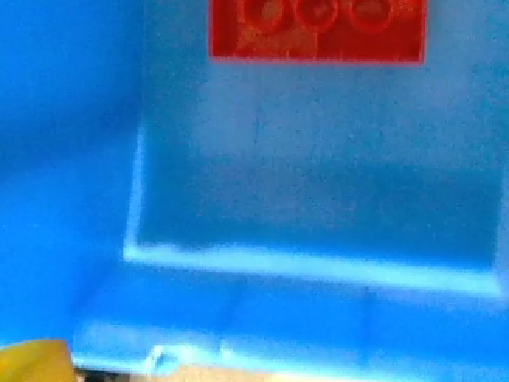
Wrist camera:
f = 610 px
Q1. To bring the blue tray located at (34,160) into line with the stationary gripper, toward which side of the picture should it be moved? Return JSON.
A1. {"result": "right"}

Q2. Horizontal position check: is the blue tray located at (34,160) right or left of the red lego located at (280,5) in the image? Return JSON.
A2. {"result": "left"}

Q3. Should the gripper move up or down in the image if it needs to get away from the red lego located at (280,5)? Return JSON.
A3. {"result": "down"}

Q4. Against the blue tray located at (34,160), is the red lego located at (280,5) down or up in the picture? Return JSON.
A4. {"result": "up"}

Q5. Would a 26 centimetres advance of the gripper leave its fingertips short of the spot where they're even with the red lego located at (280,5)? Return JSON.
A5. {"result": false}

